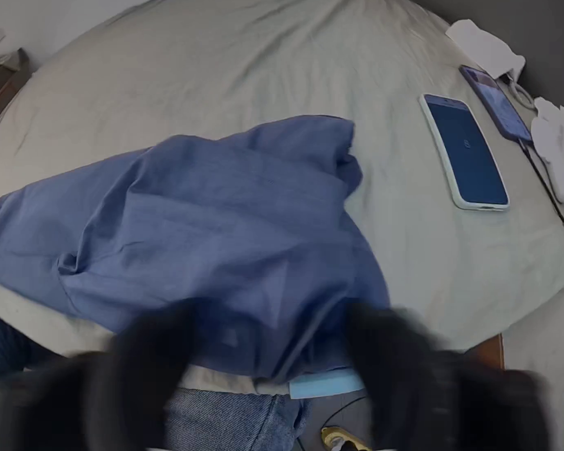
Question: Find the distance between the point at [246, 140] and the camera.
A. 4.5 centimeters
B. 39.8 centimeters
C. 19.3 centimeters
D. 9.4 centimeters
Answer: C. 19.3 centimeters

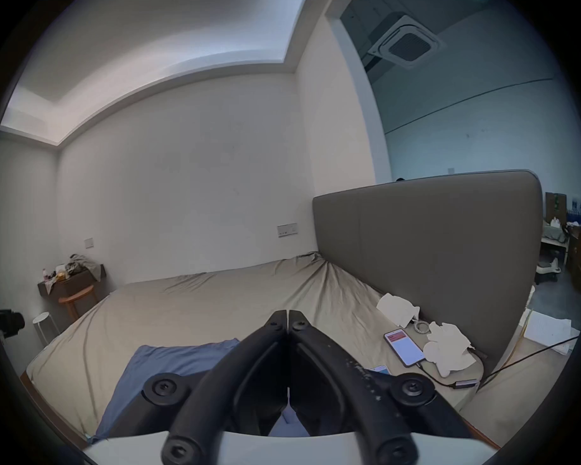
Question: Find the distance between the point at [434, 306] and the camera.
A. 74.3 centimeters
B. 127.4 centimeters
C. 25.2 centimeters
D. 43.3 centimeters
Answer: D. 43.3 centimeters

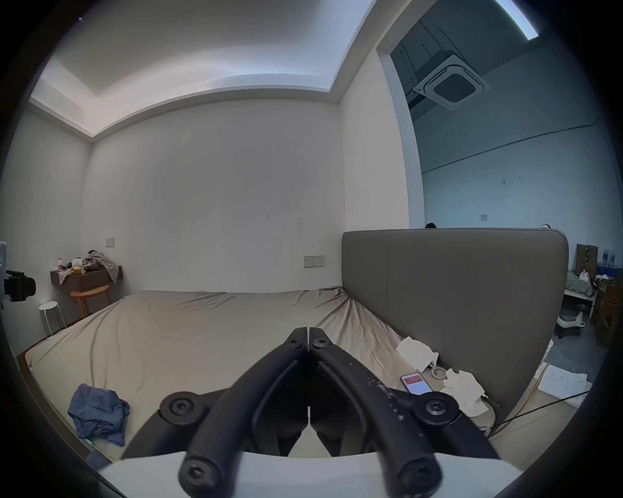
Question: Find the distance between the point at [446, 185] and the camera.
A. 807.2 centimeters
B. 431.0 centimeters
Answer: B. 431.0 centimeters

